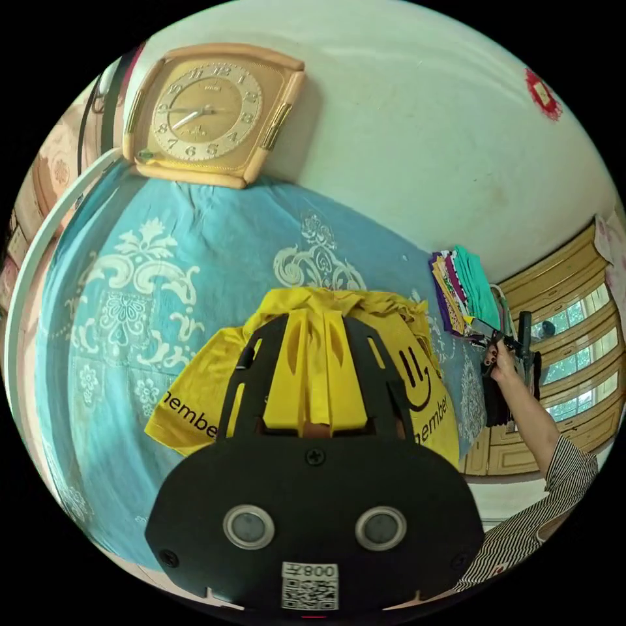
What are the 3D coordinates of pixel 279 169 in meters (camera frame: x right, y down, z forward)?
(-0.124, -0.499, 0.490)

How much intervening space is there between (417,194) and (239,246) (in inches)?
28.13

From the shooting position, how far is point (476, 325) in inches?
24.32

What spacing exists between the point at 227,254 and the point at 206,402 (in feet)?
0.921

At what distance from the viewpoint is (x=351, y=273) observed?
502 millimetres

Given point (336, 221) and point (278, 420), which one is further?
point (336, 221)

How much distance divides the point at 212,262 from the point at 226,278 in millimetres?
48

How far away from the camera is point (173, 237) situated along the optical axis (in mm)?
290

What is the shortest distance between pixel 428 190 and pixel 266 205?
64.3cm

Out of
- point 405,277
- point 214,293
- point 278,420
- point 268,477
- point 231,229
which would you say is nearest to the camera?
point 268,477

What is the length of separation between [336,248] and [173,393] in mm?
516

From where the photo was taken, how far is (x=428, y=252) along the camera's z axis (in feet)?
2.928

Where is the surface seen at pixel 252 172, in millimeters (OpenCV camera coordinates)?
(-176, -399, 389)

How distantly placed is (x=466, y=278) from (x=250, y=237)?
0.859 metres

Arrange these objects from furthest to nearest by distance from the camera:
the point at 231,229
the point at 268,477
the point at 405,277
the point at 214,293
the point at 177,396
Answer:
the point at 405,277 → the point at 231,229 → the point at 214,293 → the point at 177,396 → the point at 268,477

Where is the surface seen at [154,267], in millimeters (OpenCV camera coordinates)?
(-302, -96, 256)

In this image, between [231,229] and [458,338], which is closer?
[231,229]

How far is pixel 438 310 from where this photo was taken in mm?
737

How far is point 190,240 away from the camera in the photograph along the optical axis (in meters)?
0.308

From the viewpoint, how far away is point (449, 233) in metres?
0.773

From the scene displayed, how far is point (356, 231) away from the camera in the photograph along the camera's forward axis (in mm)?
602

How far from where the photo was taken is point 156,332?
0.753 feet
